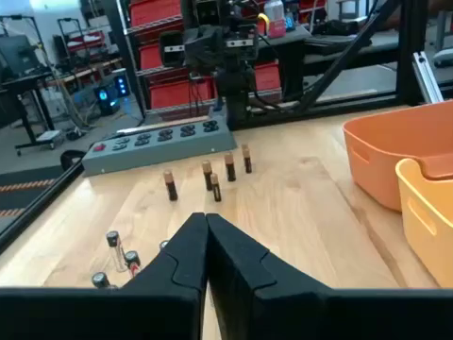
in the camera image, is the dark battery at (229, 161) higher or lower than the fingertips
higher

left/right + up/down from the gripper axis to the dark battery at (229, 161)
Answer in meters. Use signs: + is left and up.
(-0.066, -0.098)

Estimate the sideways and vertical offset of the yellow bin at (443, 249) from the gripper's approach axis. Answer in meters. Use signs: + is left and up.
(-0.195, -0.083)

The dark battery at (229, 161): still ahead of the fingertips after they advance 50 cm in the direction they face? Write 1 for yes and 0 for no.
0

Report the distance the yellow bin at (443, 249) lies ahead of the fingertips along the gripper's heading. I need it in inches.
4.2

